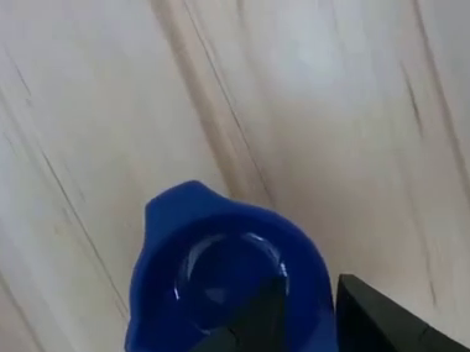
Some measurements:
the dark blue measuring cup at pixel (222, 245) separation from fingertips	3.0 cm.
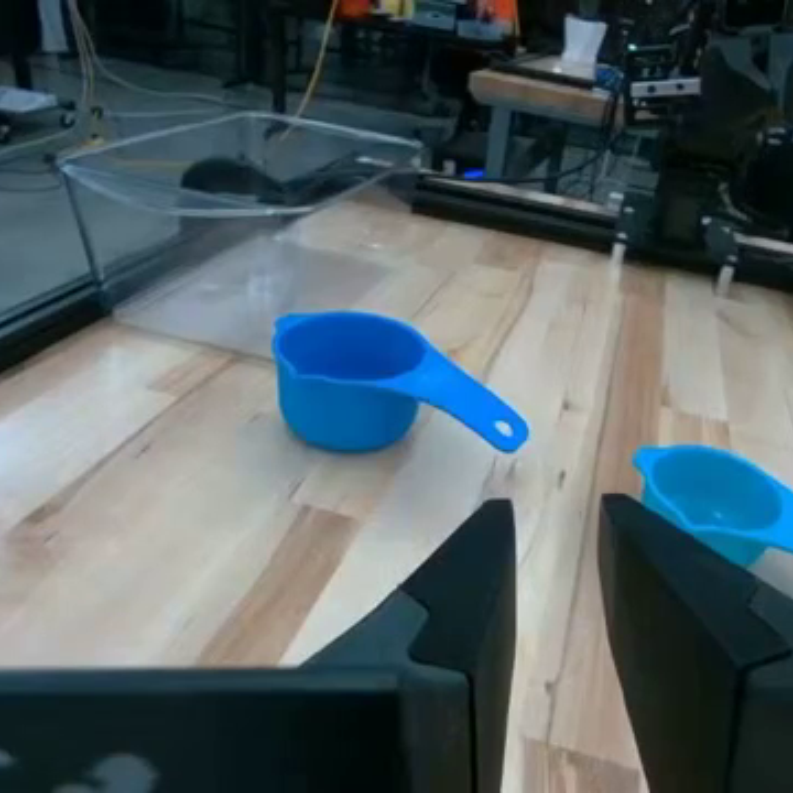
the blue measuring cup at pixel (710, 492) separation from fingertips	26.9 cm.
